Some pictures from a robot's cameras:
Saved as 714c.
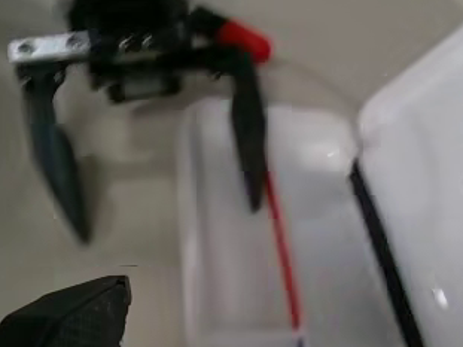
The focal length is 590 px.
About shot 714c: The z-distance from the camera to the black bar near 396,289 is 24.5 cm.
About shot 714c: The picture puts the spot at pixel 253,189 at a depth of 27.4 cm.
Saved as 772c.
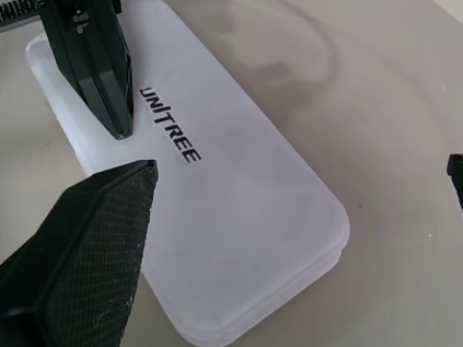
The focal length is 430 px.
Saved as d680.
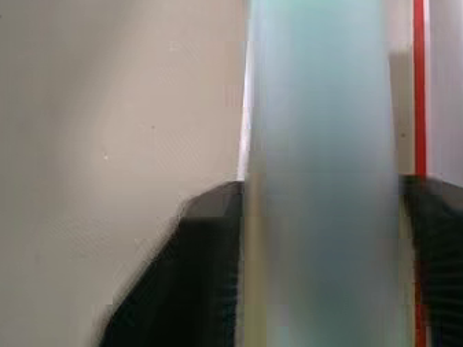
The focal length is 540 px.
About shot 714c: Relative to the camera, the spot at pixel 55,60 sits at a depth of 25.0 cm.
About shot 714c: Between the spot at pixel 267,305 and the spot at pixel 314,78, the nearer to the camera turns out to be the spot at pixel 267,305.
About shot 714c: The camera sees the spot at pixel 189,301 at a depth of 24.7 cm.
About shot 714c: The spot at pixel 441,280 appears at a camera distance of 22.5 cm.
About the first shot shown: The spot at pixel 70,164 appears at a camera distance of 25.5 cm.
